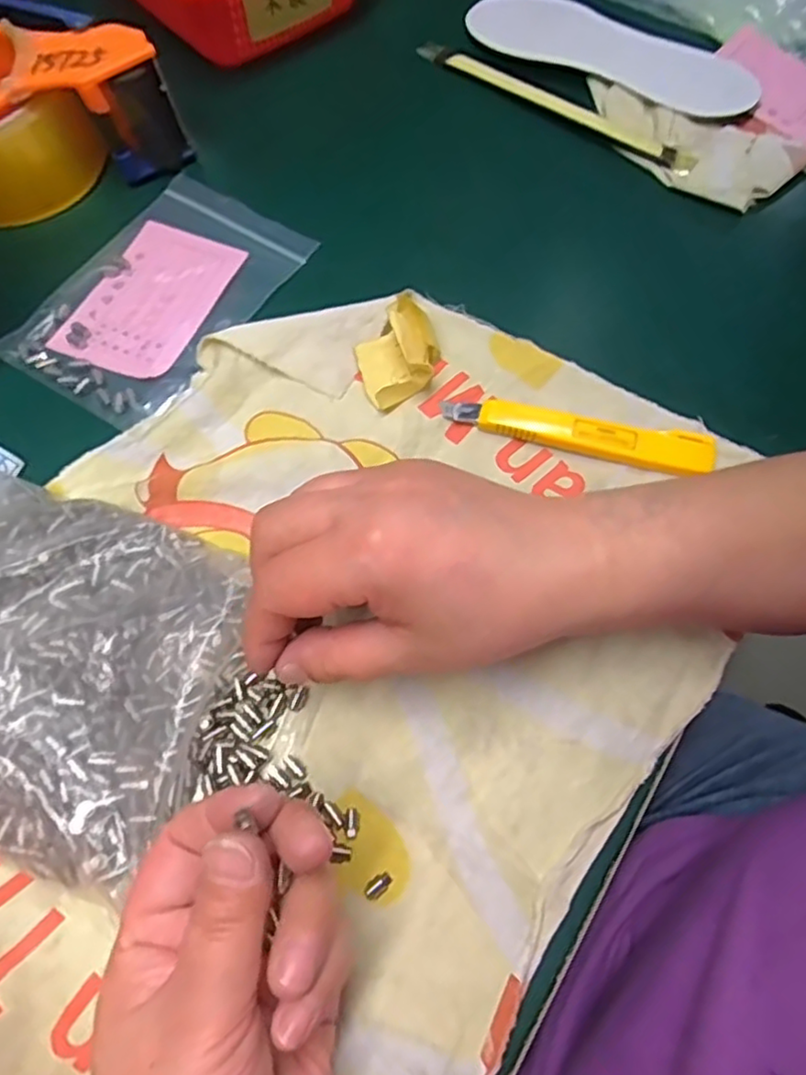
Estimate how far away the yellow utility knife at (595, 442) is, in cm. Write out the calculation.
Edges: (440, 411), (716, 458)
True span across the view ≈ 13.7 cm
Span in pixels = √((716 - 440)² + (458 - 411)²) = 280 px
Focal length ≈ 650 px
Distance from the camera = focal length × true span / span in pixels = 650 × 13.7 / 280 = 31.8 cm
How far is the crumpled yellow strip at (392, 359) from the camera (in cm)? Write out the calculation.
Edges: (360, 377), (433, 329)
True span across the view ≈ 4.3 cm
Span in pixels = √((433 - 360)² + (377 - 329)²) = 87 px
Distance from the camera = focal length × true span / span in pixels = 650 × 4.3 / 87 = 32.1 cm
